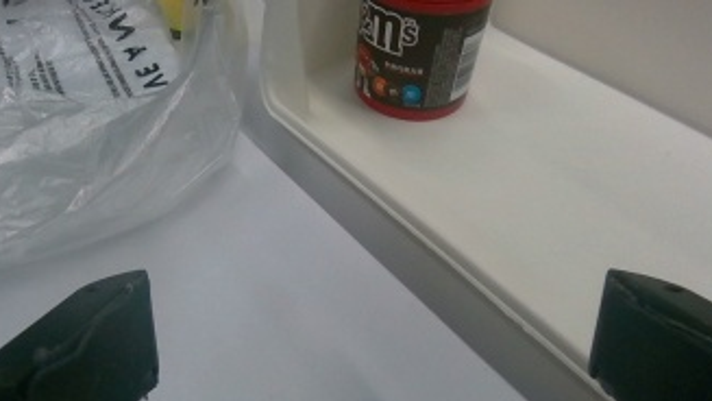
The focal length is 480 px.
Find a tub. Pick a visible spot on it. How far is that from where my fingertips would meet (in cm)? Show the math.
Where the fingertips would meet: at (369, 288), depth: about 11.2 cm
Tub: at (421, 53), depth: about 22.4 cm
Forward = object depth - fingertip depth = 22.4 - 11.2 = 11.2 cm
Right of the fingertips: about 3.3 cm
Down from the fingertips: about -10.5 cm
Distance = sqrt(forward^2 + right^2 + down^2) = sqrt(11.2^2 + 3.3^2 + (-10.5)^2) = 15.7 cm
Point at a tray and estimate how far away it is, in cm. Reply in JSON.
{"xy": [571, 164], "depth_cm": 23.9}
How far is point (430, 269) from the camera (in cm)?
18.4
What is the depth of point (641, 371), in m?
0.080
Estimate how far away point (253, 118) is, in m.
0.247
